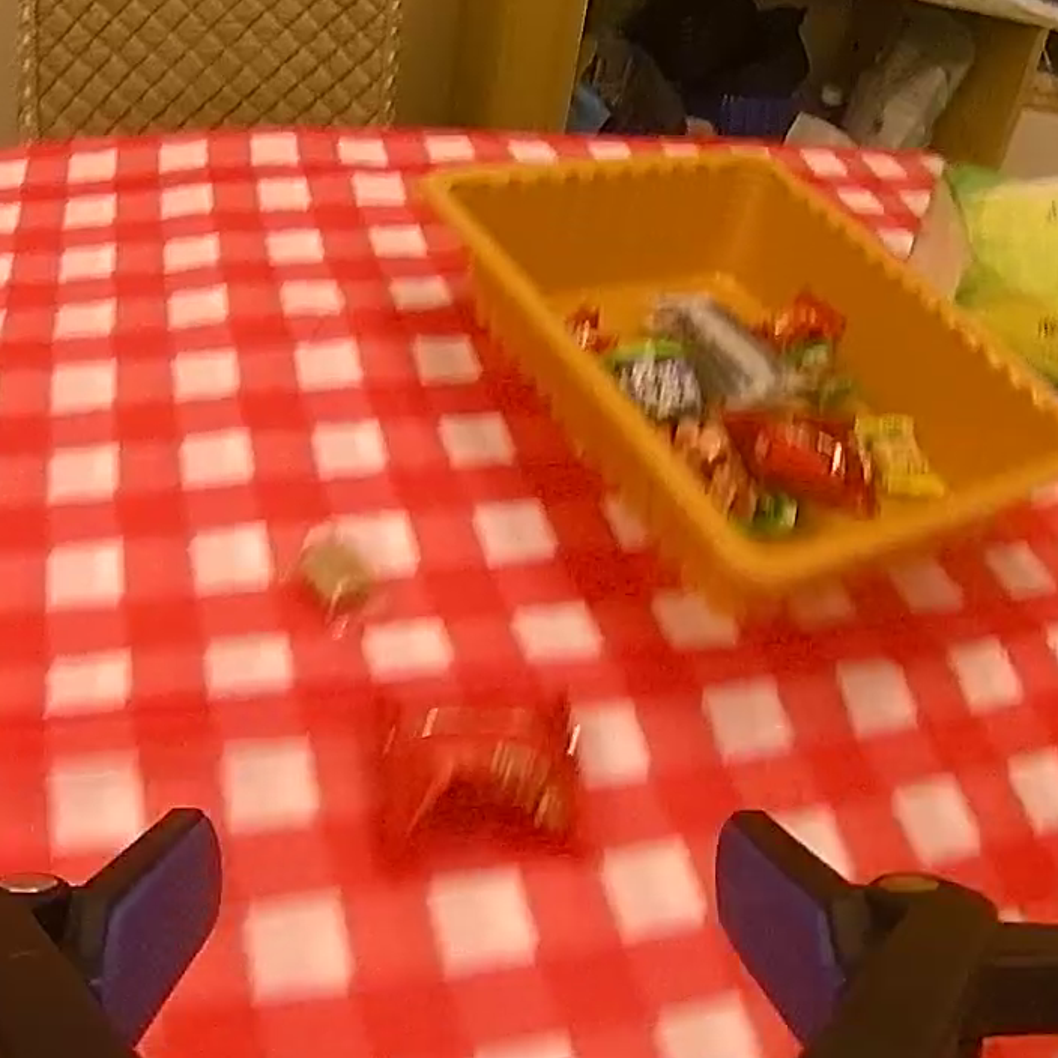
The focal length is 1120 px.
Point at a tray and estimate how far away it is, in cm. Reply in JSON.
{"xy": [728, 227], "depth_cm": 58.9}
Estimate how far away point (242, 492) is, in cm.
43.9
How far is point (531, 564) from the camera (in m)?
0.430
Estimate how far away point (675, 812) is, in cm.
35.8
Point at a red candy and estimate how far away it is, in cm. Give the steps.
Location: (462, 762)
Edge pixels: (381, 777), (575, 768)
Apparent span = sqrt((575 - 381)^2 + (777 - 768)^2) = 194 px
Real span ≈ 6.0 cm
Depth = focal length * real span / apparent span = 1120 * 6.0 / 194 = 34.6 cm
